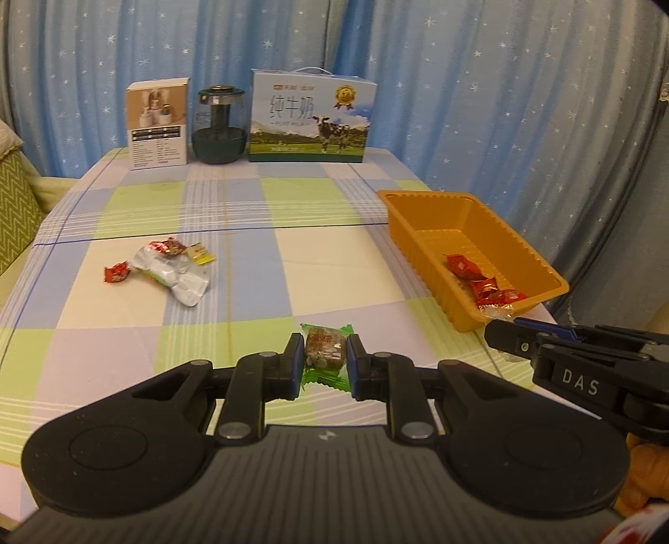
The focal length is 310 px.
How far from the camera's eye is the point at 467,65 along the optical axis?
0.71 metres

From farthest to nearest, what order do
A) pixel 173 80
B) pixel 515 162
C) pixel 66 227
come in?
1. pixel 515 162
2. pixel 173 80
3. pixel 66 227

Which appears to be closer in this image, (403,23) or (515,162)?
(403,23)

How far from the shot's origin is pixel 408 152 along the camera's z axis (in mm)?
898

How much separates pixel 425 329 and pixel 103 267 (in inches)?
16.72

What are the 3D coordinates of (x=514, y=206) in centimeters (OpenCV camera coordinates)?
(72.6, -22.5, 103.5)

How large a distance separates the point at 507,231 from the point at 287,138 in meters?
0.48

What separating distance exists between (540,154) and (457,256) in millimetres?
824

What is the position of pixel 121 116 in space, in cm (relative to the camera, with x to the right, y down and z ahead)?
(-70.2, -51.0, 81.3)

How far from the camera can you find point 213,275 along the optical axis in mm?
373

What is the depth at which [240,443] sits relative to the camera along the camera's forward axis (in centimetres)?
5.6

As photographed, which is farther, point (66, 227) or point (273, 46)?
point (273, 46)

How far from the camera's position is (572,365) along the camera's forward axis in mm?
93

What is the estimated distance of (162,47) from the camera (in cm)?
68.3

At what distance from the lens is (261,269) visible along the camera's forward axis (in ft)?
1.29

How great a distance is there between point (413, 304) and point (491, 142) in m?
0.79

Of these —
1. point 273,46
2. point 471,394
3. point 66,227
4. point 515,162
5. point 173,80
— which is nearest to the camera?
point 471,394

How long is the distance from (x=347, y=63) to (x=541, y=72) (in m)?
0.64

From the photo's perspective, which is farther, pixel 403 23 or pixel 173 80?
pixel 403 23

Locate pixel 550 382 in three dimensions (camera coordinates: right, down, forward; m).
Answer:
(0.099, 0.052, 0.105)

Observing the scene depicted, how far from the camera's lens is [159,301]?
1.061 feet

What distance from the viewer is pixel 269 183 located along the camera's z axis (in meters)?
0.57

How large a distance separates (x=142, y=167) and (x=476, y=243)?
68.8 centimetres
